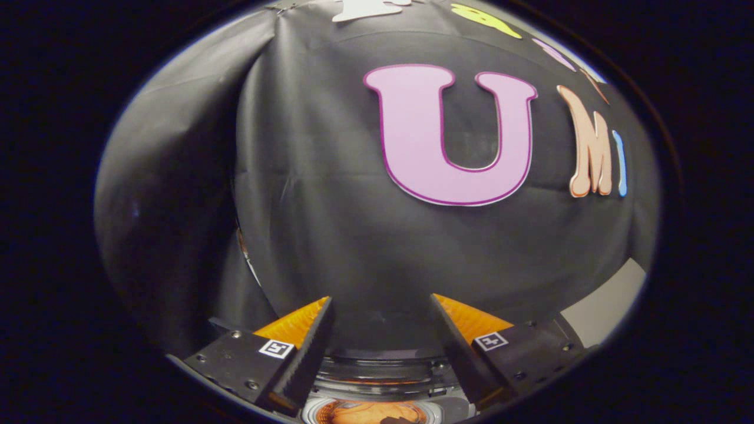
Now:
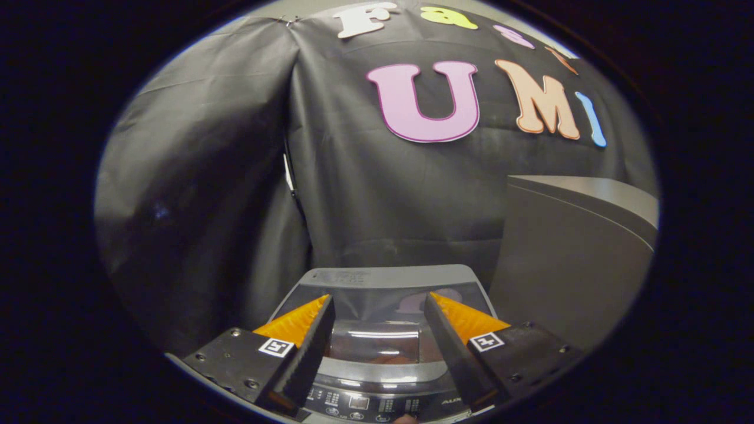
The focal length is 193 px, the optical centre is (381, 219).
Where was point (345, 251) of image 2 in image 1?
hidden
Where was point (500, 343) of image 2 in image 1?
on the gripper
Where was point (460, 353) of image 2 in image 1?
on the gripper
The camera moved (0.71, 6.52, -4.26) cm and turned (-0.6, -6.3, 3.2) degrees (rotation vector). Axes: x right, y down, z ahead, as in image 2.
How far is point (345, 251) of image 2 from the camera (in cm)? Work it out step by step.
Match in image 1: hidden, so can't triangulate
Depth ≈ 40.6 cm
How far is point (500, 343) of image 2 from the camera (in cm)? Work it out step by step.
Match in image 1: it moves with the camera, so can't triangulate
Depth ≈ 5.5 cm
